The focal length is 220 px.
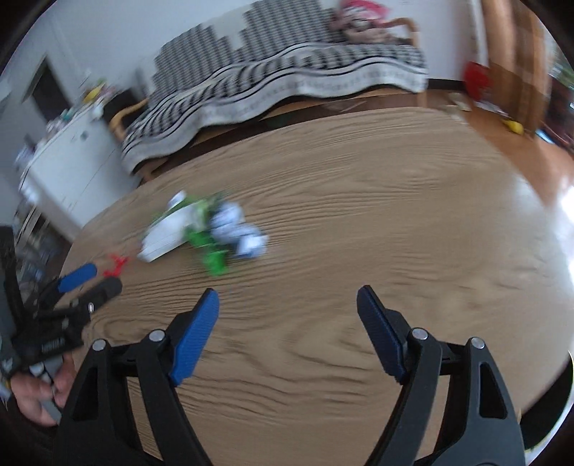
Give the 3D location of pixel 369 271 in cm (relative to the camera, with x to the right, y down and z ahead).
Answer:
(7.7, 3.5, 19.6)

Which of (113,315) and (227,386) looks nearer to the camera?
(227,386)

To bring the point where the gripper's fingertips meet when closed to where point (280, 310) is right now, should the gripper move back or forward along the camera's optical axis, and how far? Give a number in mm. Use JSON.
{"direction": "forward", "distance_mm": 70}

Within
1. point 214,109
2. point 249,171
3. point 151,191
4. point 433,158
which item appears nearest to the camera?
point 433,158

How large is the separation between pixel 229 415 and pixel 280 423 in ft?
0.16

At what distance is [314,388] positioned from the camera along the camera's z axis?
149mm

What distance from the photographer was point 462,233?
0.18 m

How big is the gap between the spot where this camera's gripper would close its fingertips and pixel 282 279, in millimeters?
89

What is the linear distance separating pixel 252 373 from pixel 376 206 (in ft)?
0.71

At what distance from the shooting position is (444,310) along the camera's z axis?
0.494ft

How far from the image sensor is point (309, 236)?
239 mm

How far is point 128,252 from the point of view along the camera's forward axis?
33.0 cm

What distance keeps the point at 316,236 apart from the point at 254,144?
0.833ft

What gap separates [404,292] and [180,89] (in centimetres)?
159.6

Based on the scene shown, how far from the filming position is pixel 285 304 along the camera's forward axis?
20.2 centimetres

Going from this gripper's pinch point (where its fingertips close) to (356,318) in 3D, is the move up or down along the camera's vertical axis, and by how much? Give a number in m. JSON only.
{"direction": "down", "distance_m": 0.036}

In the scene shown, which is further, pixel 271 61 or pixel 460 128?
pixel 271 61

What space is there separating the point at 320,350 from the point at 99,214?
28.52 inches

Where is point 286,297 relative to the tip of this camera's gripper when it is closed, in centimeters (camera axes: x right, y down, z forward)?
(-0.3, 2.3, 7.6)

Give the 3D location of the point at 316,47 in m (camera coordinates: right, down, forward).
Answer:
(0.166, -1.092, 0.924)

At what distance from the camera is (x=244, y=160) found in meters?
0.37

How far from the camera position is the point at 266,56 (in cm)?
98.7

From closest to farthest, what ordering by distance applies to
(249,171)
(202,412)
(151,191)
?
1. (202,412)
2. (249,171)
3. (151,191)

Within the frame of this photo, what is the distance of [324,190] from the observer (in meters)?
0.27

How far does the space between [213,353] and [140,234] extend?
28.0 centimetres

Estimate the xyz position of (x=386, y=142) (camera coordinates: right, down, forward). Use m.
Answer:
(0.153, -0.143, 0.297)

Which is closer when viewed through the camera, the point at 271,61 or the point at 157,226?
the point at 157,226
